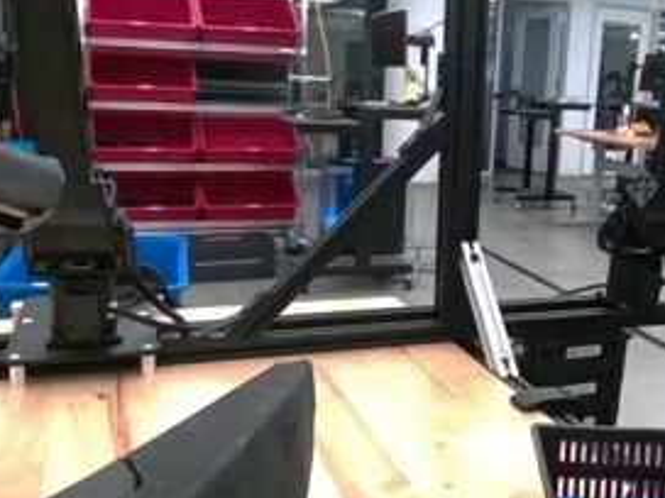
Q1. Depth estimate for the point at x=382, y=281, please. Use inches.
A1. 139.7

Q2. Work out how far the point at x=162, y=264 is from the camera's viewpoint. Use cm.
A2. 221.3

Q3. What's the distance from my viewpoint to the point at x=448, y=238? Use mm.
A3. 803

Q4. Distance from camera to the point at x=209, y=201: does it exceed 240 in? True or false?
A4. False.

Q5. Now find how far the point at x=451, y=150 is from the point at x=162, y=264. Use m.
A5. 1.544

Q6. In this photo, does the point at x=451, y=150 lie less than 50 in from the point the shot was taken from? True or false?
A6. True.

